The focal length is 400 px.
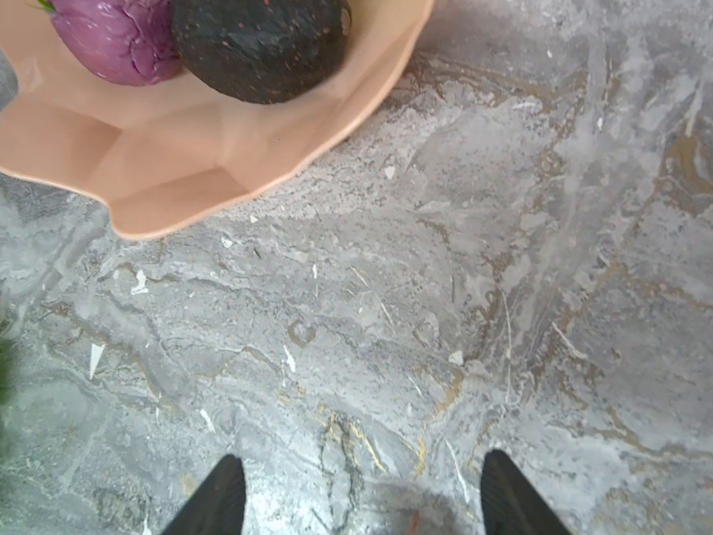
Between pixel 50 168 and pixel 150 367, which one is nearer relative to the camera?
pixel 50 168

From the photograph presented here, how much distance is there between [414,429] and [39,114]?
9.05 inches

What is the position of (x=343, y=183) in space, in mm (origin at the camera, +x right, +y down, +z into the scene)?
(-7, -40, 200)

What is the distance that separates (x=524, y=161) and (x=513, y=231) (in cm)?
3.0

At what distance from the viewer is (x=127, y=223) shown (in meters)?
0.154

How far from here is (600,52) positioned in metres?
0.169

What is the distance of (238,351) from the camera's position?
209mm

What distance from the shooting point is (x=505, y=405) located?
17.0cm

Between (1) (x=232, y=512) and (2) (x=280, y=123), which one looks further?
(2) (x=280, y=123)

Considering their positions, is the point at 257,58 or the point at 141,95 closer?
the point at 257,58

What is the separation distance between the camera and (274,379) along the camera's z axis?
0.664 feet

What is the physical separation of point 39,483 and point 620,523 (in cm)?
29.7

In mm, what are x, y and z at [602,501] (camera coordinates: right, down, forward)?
(94, 83, 157)

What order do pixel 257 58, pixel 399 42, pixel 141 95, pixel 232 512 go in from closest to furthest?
pixel 232 512
pixel 399 42
pixel 257 58
pixel 141 95

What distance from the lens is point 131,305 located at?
0.765 feet

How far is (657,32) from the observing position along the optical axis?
16.4 cm

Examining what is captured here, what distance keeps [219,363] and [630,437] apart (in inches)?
7.29

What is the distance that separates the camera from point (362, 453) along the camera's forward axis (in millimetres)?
186

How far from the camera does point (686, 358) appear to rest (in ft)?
0.500

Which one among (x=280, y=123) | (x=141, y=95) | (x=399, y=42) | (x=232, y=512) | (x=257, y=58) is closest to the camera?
(x=232, y=512)

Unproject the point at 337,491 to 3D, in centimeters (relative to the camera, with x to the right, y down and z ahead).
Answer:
(-0.8, 9.5, 18.8)

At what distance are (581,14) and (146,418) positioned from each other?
0.937ft

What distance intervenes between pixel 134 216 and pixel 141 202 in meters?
0.013
